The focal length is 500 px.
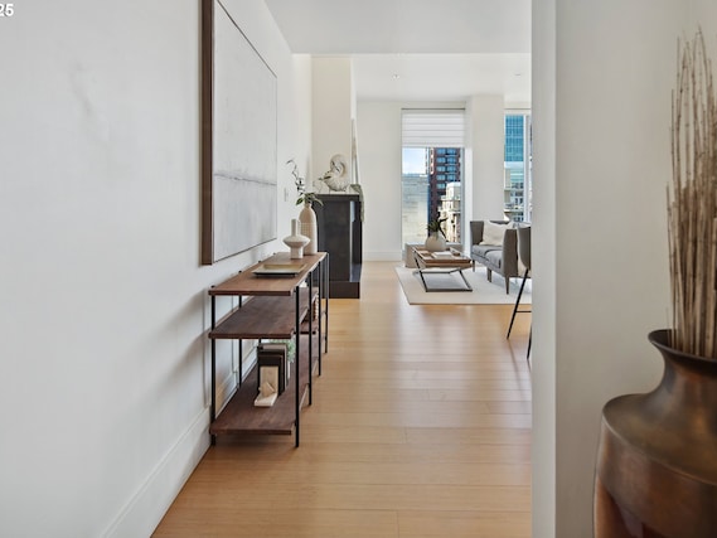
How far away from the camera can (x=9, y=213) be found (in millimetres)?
968

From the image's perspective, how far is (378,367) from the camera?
10.8ft

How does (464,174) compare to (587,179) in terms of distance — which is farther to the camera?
(464,174)

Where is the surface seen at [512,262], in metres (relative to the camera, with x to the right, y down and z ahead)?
(1.80, -0.07, 5.87)

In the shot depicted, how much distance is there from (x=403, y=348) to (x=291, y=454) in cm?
177

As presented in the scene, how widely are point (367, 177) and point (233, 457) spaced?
8171 mm

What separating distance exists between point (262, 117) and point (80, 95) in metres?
1.99

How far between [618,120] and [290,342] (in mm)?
1819

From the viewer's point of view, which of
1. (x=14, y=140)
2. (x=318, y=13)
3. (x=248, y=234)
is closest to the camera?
(x=14, y=140)

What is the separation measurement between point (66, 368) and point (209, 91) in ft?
4.38

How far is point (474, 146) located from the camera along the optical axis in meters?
9.28

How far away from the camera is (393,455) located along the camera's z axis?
2.11 m

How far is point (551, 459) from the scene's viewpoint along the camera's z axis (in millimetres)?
1262

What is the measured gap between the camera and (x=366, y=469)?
199 centimetres

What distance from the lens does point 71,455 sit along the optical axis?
117cm

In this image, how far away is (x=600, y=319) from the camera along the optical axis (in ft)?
4.02

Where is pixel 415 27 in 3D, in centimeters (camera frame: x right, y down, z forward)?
(41, -176, 365)

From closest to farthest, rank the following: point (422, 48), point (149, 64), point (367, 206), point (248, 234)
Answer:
point (149, 64)
point (248, 234)
point (422, 48)
point (367, 206)

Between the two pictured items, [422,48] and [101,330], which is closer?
[101,330]

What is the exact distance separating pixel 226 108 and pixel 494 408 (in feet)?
6.50

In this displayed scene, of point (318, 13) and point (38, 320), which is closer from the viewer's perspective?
point (38, 320)

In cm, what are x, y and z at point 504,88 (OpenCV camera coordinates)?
(256, -315, 879)

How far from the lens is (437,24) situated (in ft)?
11.9
